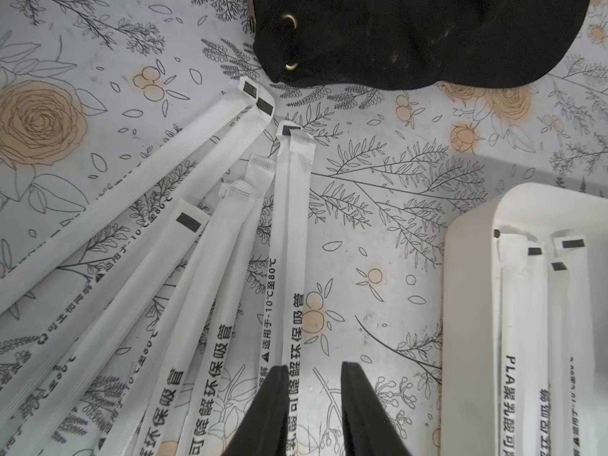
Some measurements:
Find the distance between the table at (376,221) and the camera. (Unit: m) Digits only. 0.15
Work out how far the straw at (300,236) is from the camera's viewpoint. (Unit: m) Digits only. 0.14
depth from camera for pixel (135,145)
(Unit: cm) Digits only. 13
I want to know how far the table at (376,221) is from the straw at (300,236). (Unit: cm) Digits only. 5
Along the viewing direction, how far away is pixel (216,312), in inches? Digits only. 5
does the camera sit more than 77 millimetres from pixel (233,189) Yes.
